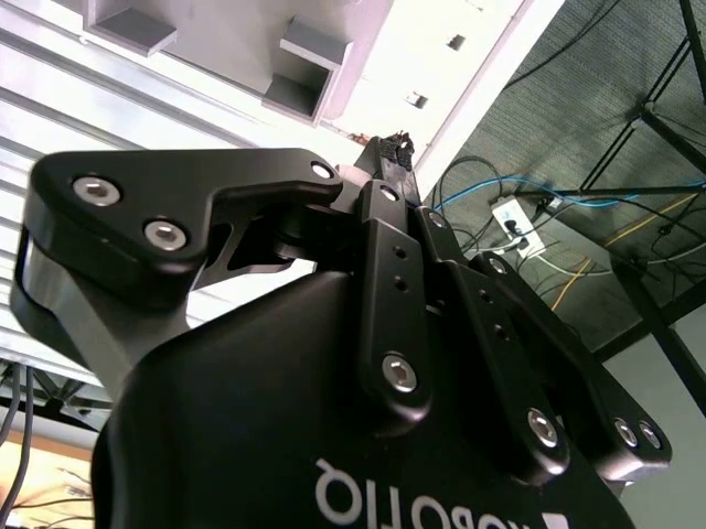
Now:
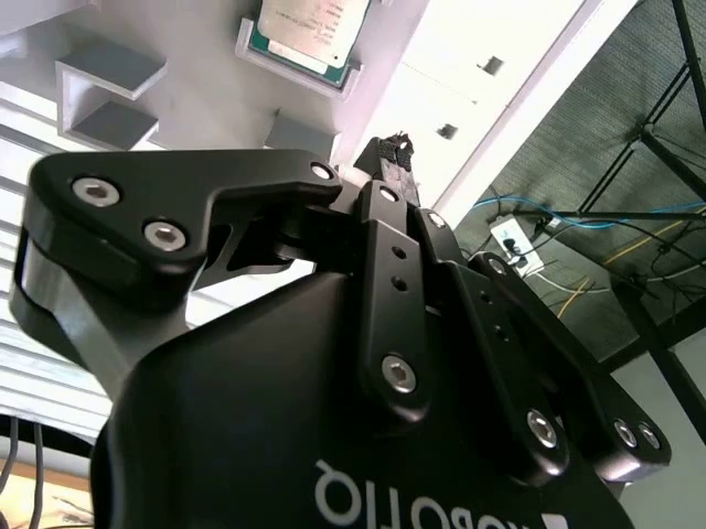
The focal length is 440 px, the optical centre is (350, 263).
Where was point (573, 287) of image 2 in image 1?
[573, 269]
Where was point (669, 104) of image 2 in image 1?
[668, 81]
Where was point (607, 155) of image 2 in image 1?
[607, 135]
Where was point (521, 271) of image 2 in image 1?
[522, 254]
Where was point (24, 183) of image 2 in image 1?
[44, 103]
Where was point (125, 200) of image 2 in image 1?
on the gripper
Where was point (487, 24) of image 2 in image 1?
out of view
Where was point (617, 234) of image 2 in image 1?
[618, 215]
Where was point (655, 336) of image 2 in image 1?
[656, 314]
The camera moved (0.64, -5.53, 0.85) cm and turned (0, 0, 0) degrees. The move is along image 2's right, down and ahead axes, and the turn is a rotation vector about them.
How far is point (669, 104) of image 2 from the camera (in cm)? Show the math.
Same point in image 1: (668, 81)
Lens distortion: small
With the camera's turn undone = (668, 81) rotated by (0, 0, 0) degrees = (668, 81)
Disparity in y = 81 - 104 = -23 px
Pixels from centre = 81 - 263 = -182 px
Depth = (focal length * move down - pixels from centre * move ahead) / disparity = (440 * (-5.53) - (-182) * 0.85) / (-23) = (-2433.2 - (-154.7)) / (-23) = -2278.5 / (-23) = 99.1 cm
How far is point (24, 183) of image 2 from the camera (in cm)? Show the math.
Same point in image 1: (44, 103)
Lens distortion: small
With the camera's turn undone = (44, 103) rotated by (0, 0, 0) degrees = (44, 103)
Disparity in y = 103 - 183 = -80 px
Pixels from centre = 103 - 263 = -160 px
Depth = (focal length * move down - pixels from centre * move ahead) / disparity = (440 * (-5.53) - (-160) * 0.85) / (-80) = (-2433.2 - (-136)) / (-80) = -2297.2 / (-80) = 28.7 cm
